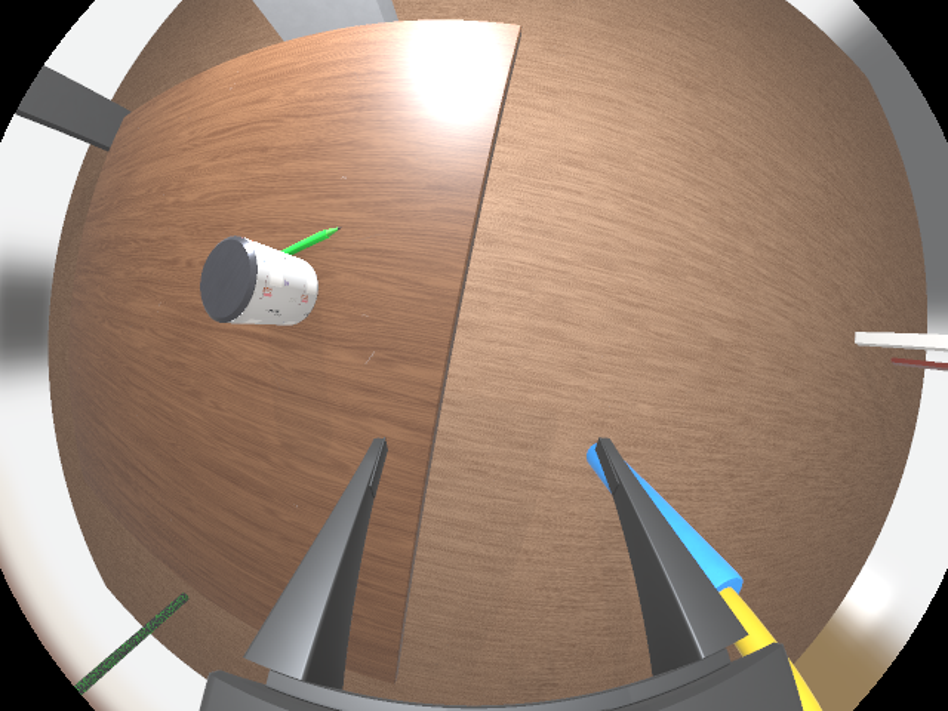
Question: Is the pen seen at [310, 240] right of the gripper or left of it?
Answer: Looks like left.

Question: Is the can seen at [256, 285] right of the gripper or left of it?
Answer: Looks like left.

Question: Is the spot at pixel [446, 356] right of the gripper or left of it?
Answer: Looks like left.

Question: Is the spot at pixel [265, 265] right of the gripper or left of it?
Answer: Looks like left.

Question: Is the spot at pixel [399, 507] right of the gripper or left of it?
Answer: Looks like left.

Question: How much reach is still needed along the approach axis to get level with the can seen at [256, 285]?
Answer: I'd say 109 millimeters.

